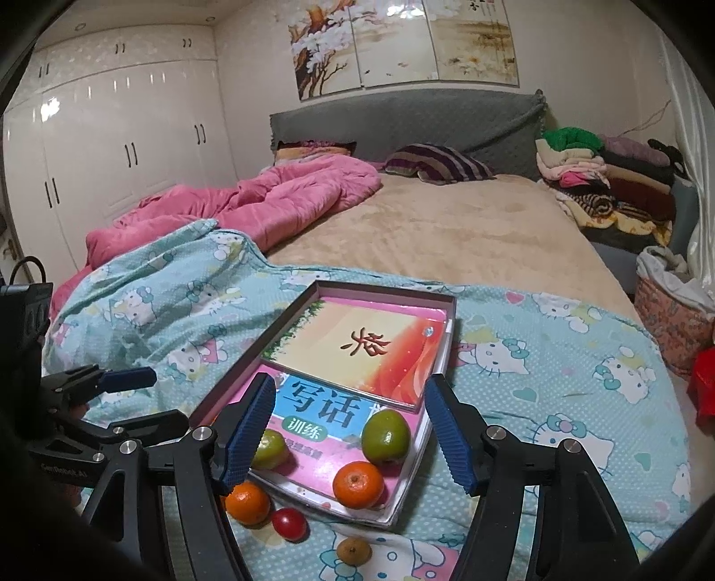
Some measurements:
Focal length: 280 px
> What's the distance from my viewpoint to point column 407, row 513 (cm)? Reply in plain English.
Measured from the camera, point column 407, row 513 is 17.5 cm away.
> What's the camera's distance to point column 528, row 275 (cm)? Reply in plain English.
Looking through the camera, point column 528, row 275 is about 44.7 cm away.
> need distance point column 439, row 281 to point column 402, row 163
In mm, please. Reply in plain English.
The straight-line distance between point column 439, row 281 and point column 402, row 163 is 1227 mm.
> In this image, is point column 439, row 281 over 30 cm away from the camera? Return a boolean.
True
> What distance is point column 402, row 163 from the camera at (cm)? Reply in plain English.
The distance from the camera to point column 402, row 163 is 140.5 cm.
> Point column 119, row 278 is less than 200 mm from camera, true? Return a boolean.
False
